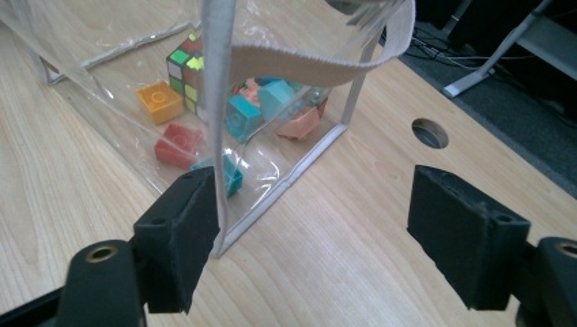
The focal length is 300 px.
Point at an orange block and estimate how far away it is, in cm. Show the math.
Location: (161, 100)
Edge pixels: (145, 108), (178, 94)
Span in pixels = sqrt((178 - 145)**2 + (108 - 94)**2) = 36 px
Physical span ~ 3.2 cm
Depth = focal length * physical span / span in pixels = 300 * 3.2 / 36 = 26.7 cm
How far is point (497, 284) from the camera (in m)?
0.068
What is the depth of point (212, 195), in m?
0.094
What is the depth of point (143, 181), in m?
0.253
